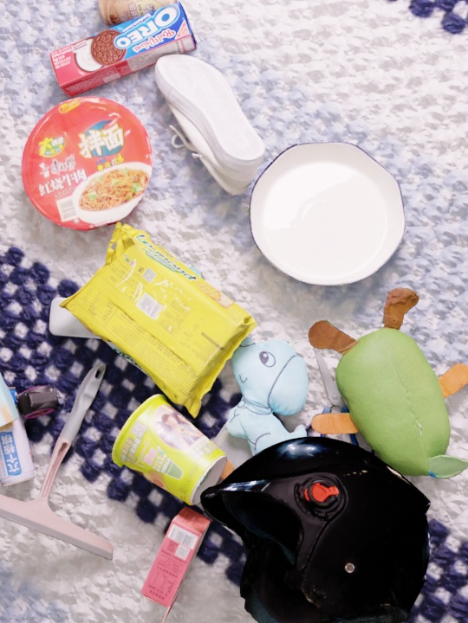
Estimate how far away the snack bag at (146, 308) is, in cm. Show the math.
Endpoints: (97, 270), (223, 367)
Physical size: about 21.6 cm
Apparent size = sqrt((223 - 97)^2 + (367 - 270)^2) = 159 px
Focal length: about 800 px
Distance from the camera = focal length * physical size / apparent size = 800 * 21.6 / 159 = 108.7 cm
